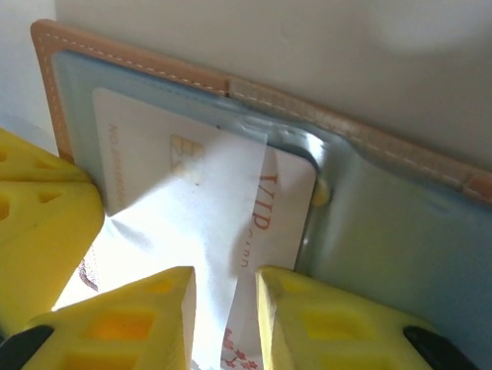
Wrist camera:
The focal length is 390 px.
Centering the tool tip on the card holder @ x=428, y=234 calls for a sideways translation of 33 millimeters right.
